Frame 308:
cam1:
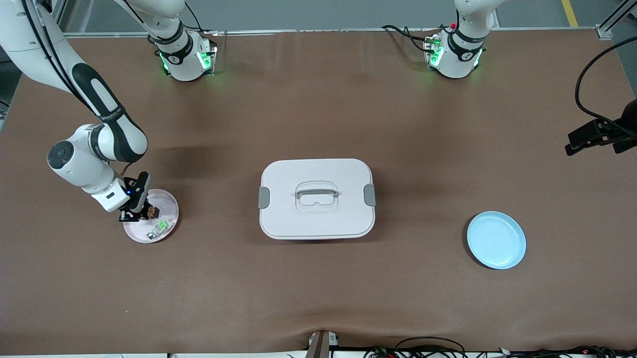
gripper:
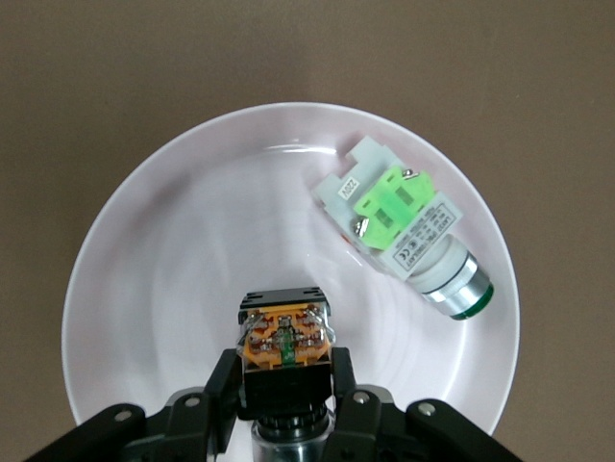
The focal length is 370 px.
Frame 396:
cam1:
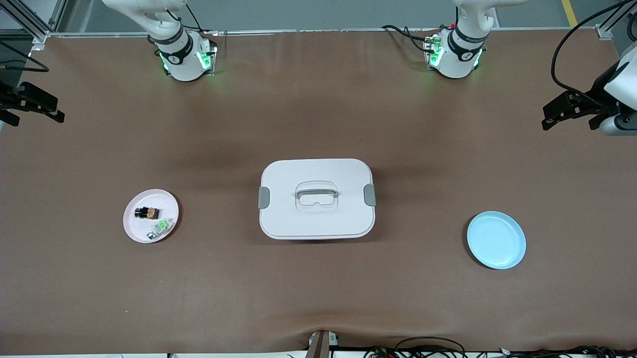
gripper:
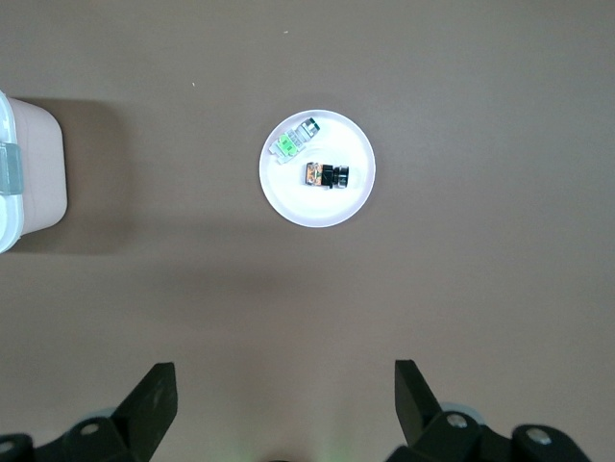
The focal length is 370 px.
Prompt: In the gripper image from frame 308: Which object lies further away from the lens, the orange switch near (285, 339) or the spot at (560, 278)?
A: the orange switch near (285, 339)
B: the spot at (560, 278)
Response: B: the spot at (560, 278)

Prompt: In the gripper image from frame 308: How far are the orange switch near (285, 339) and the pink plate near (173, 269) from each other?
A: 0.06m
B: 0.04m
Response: A: 0.06m

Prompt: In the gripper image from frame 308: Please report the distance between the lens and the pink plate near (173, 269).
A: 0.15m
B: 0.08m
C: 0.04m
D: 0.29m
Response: A: 0.15m

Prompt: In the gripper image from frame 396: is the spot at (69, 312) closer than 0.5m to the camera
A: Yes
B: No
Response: B: No

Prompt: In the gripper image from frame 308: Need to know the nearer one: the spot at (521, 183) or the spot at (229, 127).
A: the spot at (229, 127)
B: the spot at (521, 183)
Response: A: the spot at (229, 127)

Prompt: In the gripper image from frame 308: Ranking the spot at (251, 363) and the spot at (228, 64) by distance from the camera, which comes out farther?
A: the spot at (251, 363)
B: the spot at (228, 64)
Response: B: the spot at (228, 64)

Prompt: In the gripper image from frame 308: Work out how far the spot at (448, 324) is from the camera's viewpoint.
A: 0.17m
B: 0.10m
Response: A: 0.17m

